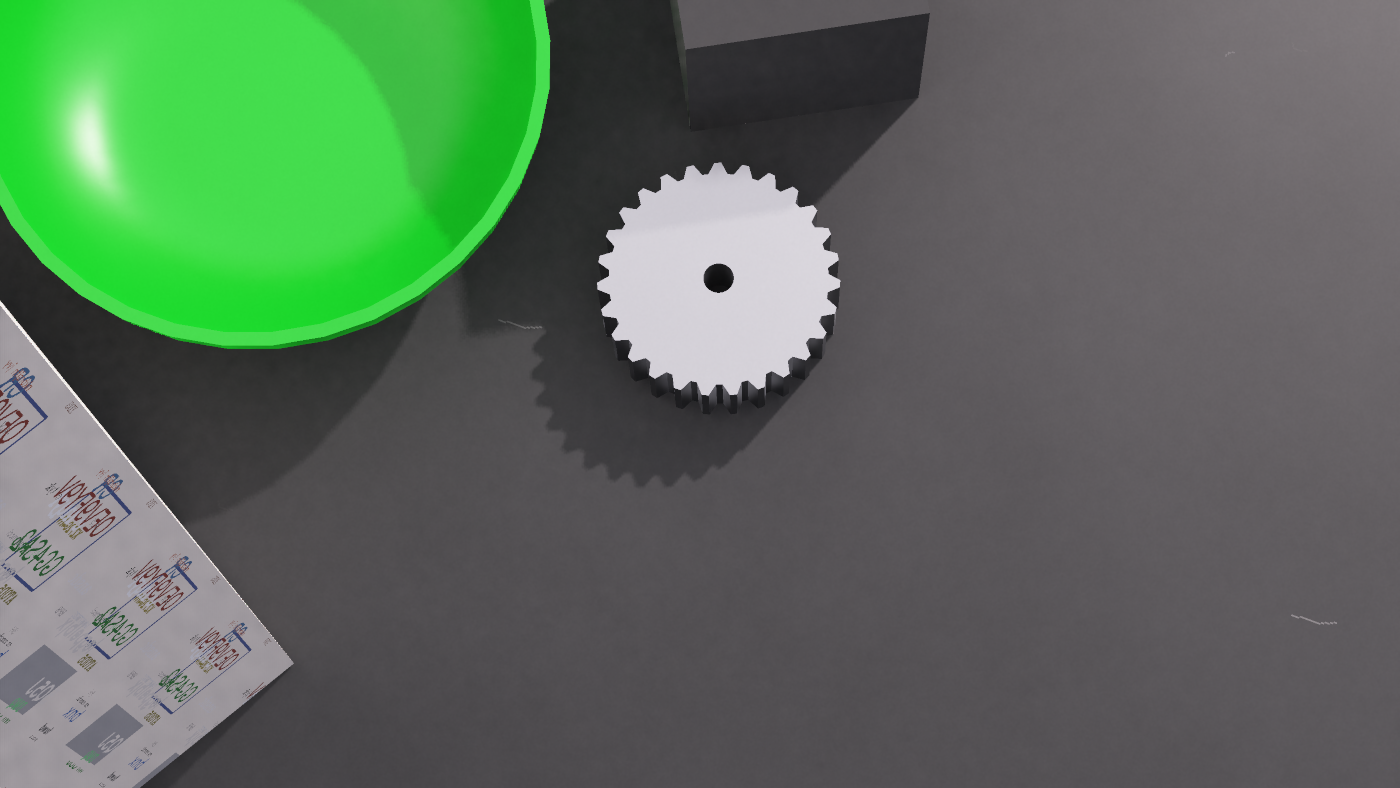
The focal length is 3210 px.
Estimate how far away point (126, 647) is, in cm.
60.4
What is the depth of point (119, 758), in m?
0.67
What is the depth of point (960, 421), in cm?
71.5
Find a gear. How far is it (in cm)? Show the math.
Pixel: (705, 254)
Endpoints: (597, 288), (839, 288)
Size in pixels = 839 - 597 = 242 px
Physical size ≈ 5.3 cm
Depth = focal length * physical size / size in pixels = 3210 * 5.3 / 242 = 70.3 cm
